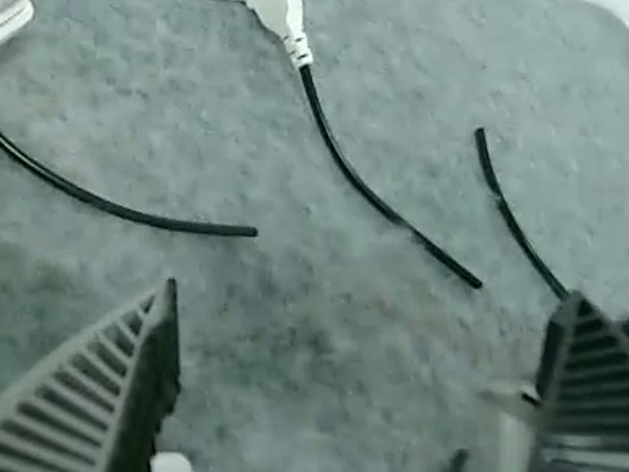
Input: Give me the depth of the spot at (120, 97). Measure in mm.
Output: 242 millimeters
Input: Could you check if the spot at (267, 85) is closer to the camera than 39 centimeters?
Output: Yes
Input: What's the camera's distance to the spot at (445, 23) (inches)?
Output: 17.6 inches
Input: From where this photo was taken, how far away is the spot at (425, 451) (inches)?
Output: 10.6 inches
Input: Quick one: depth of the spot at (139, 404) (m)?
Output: 0.093 meters
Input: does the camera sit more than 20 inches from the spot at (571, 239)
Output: No
